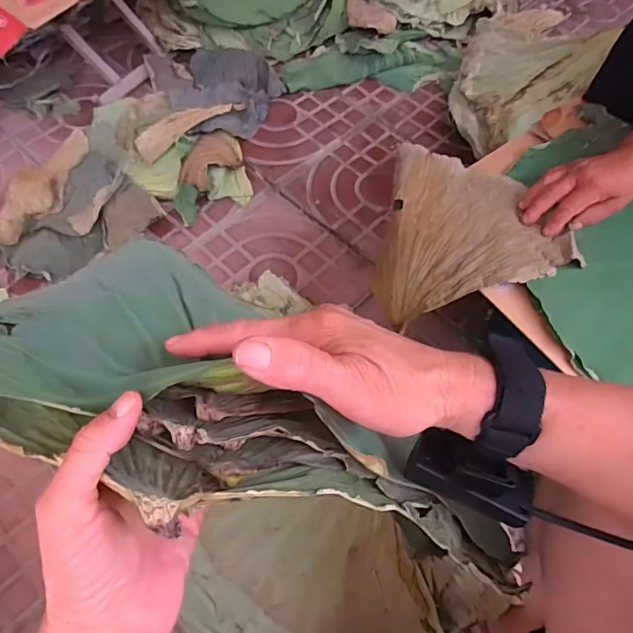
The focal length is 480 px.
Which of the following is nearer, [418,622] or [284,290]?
[418,622]

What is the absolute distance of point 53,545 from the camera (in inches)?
8.08

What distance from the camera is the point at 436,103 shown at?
115.6 centimetres

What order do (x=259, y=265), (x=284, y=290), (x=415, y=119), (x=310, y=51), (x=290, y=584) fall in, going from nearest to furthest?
(x=290, y=584), (x=284, y=290), (x=259, y=265), (x=415, y=119), (x=310, y=51)

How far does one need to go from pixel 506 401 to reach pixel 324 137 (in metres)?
0.966

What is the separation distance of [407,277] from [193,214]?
0.506 metres

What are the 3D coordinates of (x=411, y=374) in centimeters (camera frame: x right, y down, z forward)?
(4.7, 2.8, 23.7)

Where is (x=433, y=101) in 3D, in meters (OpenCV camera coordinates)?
(0.281, -0.519, 1.162)

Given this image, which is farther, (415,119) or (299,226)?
(415,119)

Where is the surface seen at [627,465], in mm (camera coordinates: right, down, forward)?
(155, 74, 241)

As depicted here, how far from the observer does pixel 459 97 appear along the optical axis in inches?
43.32

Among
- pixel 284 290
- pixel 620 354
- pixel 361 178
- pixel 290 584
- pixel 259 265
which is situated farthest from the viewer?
pixel 361 178

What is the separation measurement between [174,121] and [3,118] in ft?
1.387

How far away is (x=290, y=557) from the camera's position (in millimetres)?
619

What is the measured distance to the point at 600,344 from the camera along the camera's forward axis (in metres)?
0.540

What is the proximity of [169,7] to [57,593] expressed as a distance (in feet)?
4.637

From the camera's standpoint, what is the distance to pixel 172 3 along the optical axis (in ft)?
4.102

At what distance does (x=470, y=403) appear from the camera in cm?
24.5

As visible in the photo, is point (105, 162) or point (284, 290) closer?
point (284, 290)

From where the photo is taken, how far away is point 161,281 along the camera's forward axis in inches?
15.02

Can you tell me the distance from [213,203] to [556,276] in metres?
0.665

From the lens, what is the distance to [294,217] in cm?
97.1

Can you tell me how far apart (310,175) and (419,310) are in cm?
54.3
